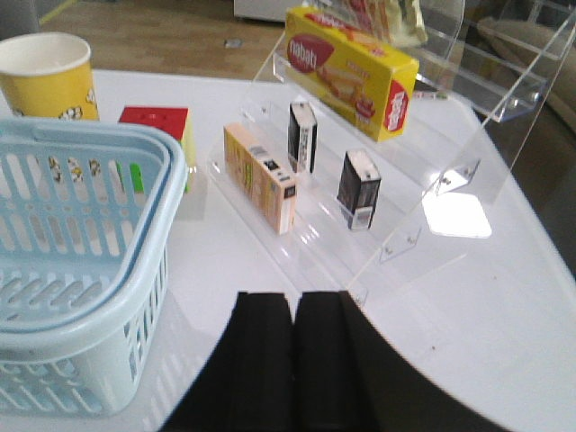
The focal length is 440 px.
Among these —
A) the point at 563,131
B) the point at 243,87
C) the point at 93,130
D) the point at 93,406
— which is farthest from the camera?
the point at 563,131

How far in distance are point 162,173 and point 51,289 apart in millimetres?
224

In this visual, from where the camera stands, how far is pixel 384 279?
1.751 ft

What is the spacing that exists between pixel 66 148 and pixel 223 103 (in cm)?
44.1

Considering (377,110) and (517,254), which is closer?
(377,110)

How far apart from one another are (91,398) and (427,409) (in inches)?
13.81

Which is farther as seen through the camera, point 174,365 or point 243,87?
point 243,87

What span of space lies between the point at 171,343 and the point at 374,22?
40.0cm

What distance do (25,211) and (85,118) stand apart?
0.545ft

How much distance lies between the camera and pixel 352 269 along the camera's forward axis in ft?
1.776

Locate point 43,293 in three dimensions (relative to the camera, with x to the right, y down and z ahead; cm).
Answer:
(-25.7, 9.4, 47.6)

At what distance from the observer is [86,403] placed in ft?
1.166

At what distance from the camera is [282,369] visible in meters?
0.085

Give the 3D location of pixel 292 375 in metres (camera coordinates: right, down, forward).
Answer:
(0.001, 0.033, 0.087)

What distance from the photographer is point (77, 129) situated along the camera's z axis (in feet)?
1.321

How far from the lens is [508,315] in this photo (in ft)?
1.659

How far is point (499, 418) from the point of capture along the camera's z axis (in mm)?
417

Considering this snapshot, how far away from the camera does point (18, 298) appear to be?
0.470 metres

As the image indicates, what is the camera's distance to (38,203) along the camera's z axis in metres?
0.449

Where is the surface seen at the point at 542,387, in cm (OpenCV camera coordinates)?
(25.4, 18.0, 44.2)

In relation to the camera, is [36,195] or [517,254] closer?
[36,195]

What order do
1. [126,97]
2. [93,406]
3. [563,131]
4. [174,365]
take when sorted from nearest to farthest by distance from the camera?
[93,406] → [174,365] → [126,97] → [563,131]

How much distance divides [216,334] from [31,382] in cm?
18.0
